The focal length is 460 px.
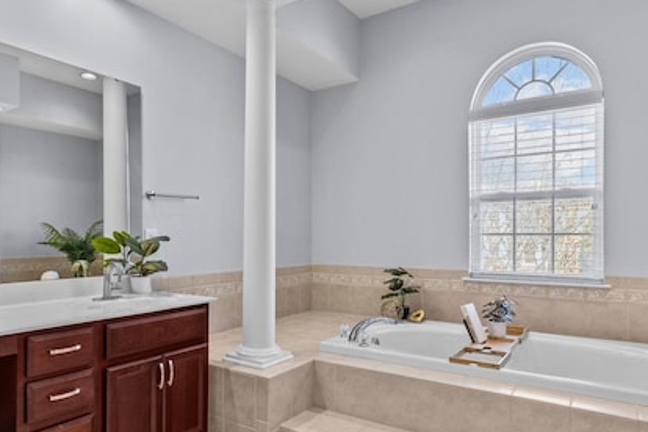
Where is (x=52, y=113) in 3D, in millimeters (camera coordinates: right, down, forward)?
(-1465, -551, 2366)

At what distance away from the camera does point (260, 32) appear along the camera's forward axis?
2.59 m

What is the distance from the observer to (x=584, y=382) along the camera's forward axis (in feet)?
7.24

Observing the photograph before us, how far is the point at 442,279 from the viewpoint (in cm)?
376

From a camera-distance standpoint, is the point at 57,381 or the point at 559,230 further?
the point at 559,230

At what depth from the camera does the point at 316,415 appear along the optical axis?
8.34 ft

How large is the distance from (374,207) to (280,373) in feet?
6.74

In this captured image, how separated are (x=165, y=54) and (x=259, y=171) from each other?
117 centimetres

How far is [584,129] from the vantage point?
337 centimetres

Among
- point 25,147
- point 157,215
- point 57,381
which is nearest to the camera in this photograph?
point 57,381

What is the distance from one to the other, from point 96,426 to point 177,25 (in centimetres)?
255

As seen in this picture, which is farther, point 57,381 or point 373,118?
point 373,118

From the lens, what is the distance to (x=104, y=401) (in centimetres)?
191

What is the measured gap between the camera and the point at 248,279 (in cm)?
259

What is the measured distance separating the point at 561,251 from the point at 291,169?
2.24 meters

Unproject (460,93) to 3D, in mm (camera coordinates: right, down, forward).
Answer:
(1054, -958, 3773)

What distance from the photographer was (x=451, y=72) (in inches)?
150

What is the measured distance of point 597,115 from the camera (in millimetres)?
3312

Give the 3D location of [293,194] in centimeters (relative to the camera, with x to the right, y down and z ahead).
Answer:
(-30, -19, 425)

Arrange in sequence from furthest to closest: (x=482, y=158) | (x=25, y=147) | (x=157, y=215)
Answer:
(x=482, y=158) > (x=157, y=215) > (x=25, y=147)

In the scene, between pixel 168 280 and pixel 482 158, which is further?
pixel 482 158

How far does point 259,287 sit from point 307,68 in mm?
2131

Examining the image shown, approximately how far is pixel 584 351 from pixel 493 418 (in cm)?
109
